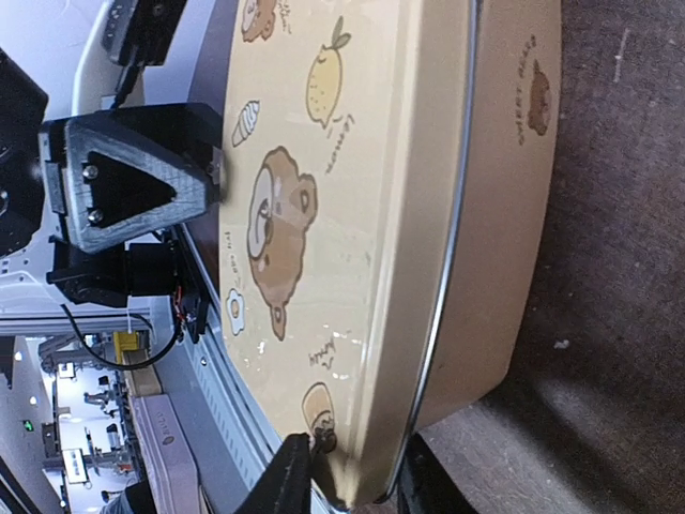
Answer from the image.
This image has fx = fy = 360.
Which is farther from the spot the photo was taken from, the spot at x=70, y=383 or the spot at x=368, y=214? spot at x=70, y=383
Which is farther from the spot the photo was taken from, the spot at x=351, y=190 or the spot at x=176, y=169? spot at x=176, y=169
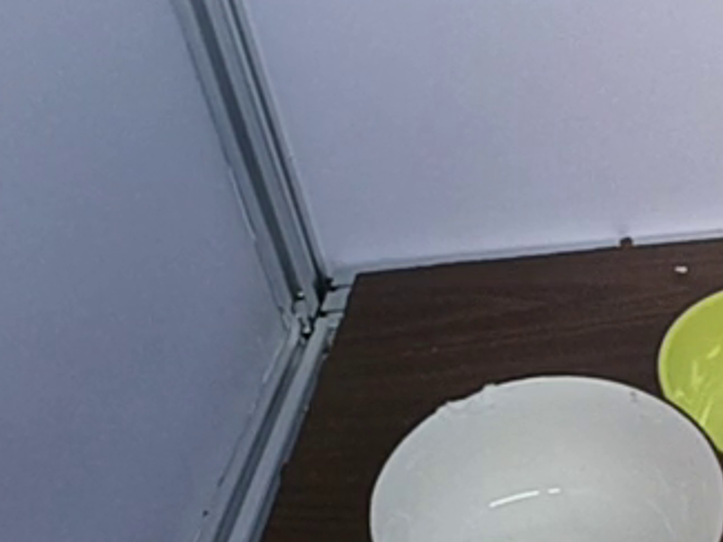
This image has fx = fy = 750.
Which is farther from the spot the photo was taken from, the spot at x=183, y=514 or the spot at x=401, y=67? spot at x=401, y=67
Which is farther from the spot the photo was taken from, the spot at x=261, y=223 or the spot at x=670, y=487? spot at x=261, y=223
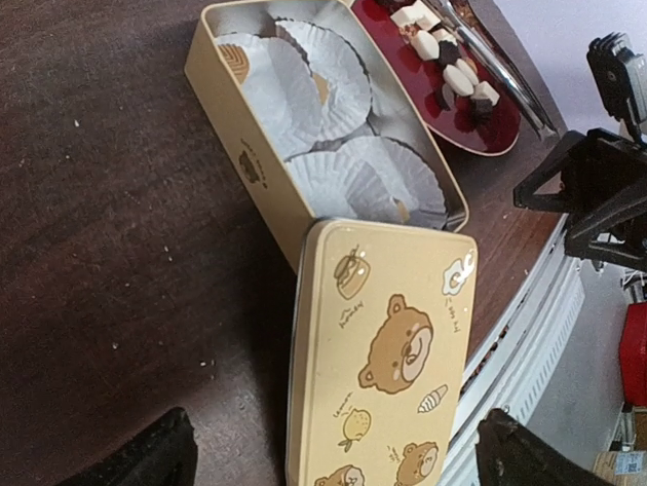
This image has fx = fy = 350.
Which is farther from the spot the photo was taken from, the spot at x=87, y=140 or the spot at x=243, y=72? spot at x=243, y=72
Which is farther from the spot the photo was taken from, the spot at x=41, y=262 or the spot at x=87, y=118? spot at x=87, y=118
